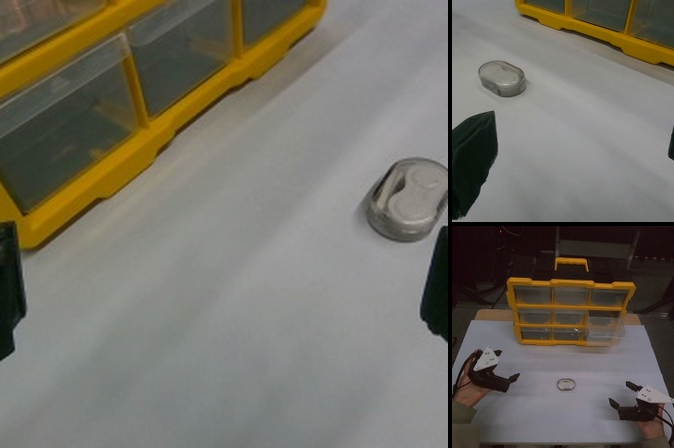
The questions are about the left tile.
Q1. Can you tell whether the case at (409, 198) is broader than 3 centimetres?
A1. yes

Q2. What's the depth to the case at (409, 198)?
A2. 25.5 centimetres

